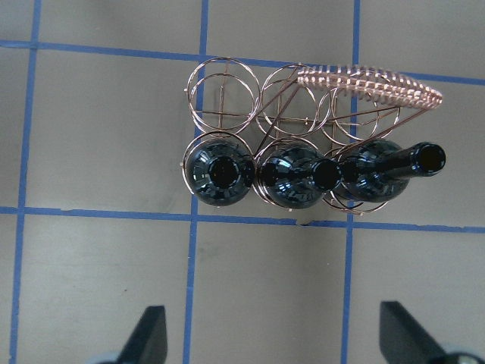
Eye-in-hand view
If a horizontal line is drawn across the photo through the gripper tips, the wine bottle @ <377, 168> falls above it.
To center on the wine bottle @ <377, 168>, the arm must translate right.
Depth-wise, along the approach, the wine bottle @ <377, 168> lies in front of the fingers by 16.5 cm.
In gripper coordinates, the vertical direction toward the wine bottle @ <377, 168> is up.
